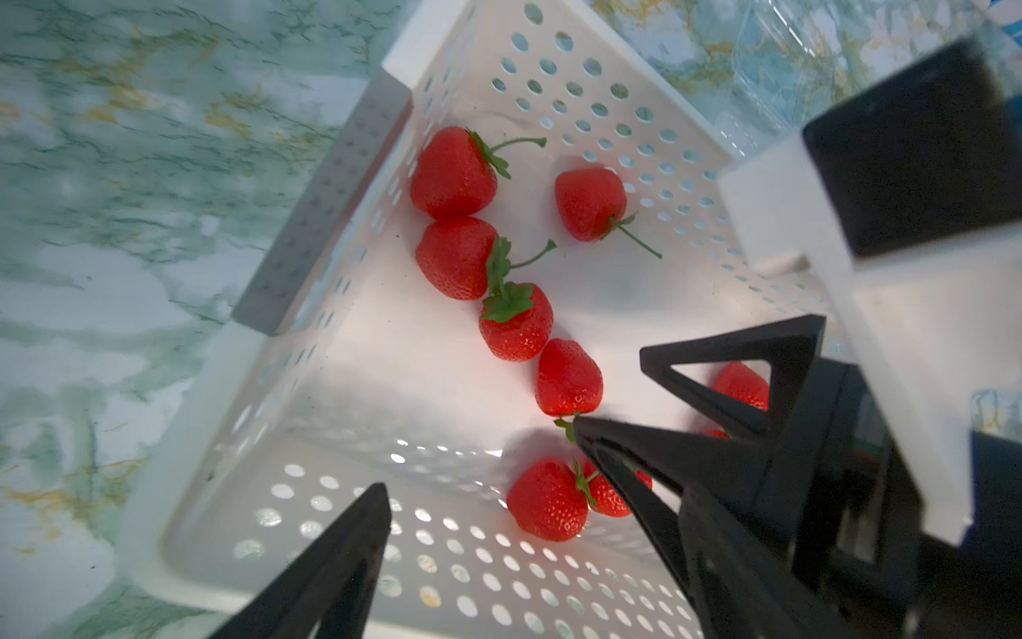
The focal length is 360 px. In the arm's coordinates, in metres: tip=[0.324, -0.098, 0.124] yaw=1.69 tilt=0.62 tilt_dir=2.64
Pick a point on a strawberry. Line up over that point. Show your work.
Strawberry: pixel (455, 178)
Going straight down, the gripper lands at: (449, 401)
Gap right in the picture ≈ -0.005 m
Gap up in the picture ≈ 0.105 m
Picture right, in the arm's axes = (cos(yaw), sin(yaw)) = (cos(1.69), sin(1.69)) = (-0.119, 0.993)
Picture up, in the arm's axes = (-sin(yaw), cos(yaw)) = (-0.993, -0.119)
Move = gap right · picture right + gap up · picture up = -0.005 · (-0.119, 0.993) + 0.105 · (-0.993, -0.119) = (-0.104, -0.017) m
New position = tip + move = (0.324, -0.098) + (-0.104, -0.017) = (0.220, -0.115) m
Distance to move = √((-0.104)² + (-0.017)²) = 0.105 m
Already lined up (within 0.02 m)? 0.105 ≥ 0.02, so no
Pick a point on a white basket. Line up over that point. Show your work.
White basket: pixel (324, 409)
Going straight down, the gripper lands at: (449, 401)
Gap right in the picture ≈ -0.062 m
Gap up in the picture ≈ 0.001 m
Picture right, in the arm's axes = (cos(yaw), sin(yaw)) = (cos(1.69), sin(1.69)) = (-0.119, 0.993)
Picture up, in the arm's axes = (-sin(yaw), cos(yaw)) = (-0.993, -0.119)
Move = gap right · picture right + gap up · picture up = -0.062 · (-0.119, 0.993) + 0.001 · (-0.993, -0.119) = (0.006, -0.062) m
New position = tip + move = (0.324, -0.098) + (0.006, -0.062) = (0.330, -0.160) m
Distance to move = √(0.006² + (-0.062)²) = 0.062 m
Already lined up (within 0.02 m)? 0.062 ≥ 0.02, so no
